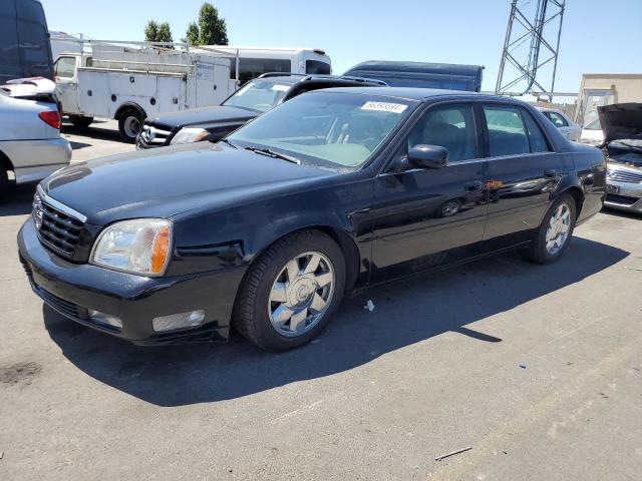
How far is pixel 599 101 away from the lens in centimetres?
1789

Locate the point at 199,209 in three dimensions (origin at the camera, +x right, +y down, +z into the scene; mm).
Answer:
(-632, -159, 2662)

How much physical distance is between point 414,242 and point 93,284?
2.12m

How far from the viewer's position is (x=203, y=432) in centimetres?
239

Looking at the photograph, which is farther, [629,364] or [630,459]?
[629,364]

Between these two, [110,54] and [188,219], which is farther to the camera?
[110,54]

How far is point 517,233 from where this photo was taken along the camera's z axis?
4664 mm

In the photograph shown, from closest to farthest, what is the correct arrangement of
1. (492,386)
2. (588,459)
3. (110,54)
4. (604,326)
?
(588,459) < (492,386) < (604,326) < (110,54)

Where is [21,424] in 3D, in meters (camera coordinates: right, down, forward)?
(-1.37, 0.84, 2.36)

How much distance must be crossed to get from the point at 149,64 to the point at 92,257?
11198 millimetres

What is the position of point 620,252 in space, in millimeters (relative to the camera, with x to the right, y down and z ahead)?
(3527, 136, 6051)

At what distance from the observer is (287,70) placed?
58.4ft

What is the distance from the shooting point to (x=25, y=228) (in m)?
3.26

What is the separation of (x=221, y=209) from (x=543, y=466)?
199 centimetres

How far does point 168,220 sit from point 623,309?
377cm

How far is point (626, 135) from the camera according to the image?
27.3 ft

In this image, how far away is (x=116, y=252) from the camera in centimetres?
260

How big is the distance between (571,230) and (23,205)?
6.20 meters

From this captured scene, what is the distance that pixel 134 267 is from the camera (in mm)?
2559

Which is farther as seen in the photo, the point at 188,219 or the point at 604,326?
the point at 604,326

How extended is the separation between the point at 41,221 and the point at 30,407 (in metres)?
1.10

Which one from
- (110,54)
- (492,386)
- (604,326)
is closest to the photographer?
(492,386)

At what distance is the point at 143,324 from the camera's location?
2549 mm
